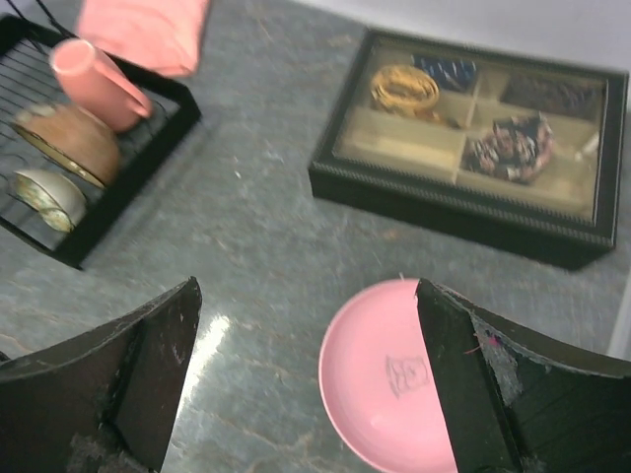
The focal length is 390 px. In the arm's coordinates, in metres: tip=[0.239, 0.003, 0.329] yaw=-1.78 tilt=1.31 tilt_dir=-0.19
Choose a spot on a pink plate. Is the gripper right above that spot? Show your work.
Pink plate: pixel (380, 396)
Spot straight below the gripper: (330, 373)
Offset right in the picture: about 0.053 m
Offset up in the picture: about -0.023 m
Picture right, in the arm's axes = (cos(yaw), sin(yaw)) = (cos(-1.78), sin(-1.78)) = (-0.208, -0.978)
Picture up, in the arm's axes = (-sin(yaw), cos(yaw)) = (0.978, -0.208)
Move = offset right * picture right + offset up * picture up = 0.053 * (-0.208, -0.978) + (-0.023) * (0.978, -0.208) = (-0.034, -0.047) m
Target = tip + move = (0.239, 0.003) + (-0.034, -0.047) = (0.205, -0.044) m
Distance to move = sqrt((-0.034)^2 + (-0.047)^2) = 0.058 m
Lined up (within 0.02 m)? 0.058 >= 0.02, so no
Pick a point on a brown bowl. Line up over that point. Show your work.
Brown bowl: pixel (64, 132)
Spot straight below the gripper: (330, 373)
Offset right in the picture: about -0.297 m
Offset up in the picture: about 0.255 m
Picture right, in the arm's axes = (cos(yaw), sin(yaw)) = (cos(-1.78), sin(-1.78)) = (-0.208, -0.978)
Picture up, in the arm's axes = (-sin(yaw), cos(yaw)) = (0.978, -0.208)
Move = offset right * picture right + offset up * picture up = -0.297 * (-0.208, -0.978) + 0.255 * (0.978, -0.208) = (0.311, 0.237) m
Target = tip + move = (0.239, 0.003) + (0.311, 0.237) = (0.550, 0.240) m
Distance to move = sqrt(0.311^2 + 0.237^2) = 0.391 m
Lined up before moving (within 0.02 m)? 0.391 >= 0.02, so no
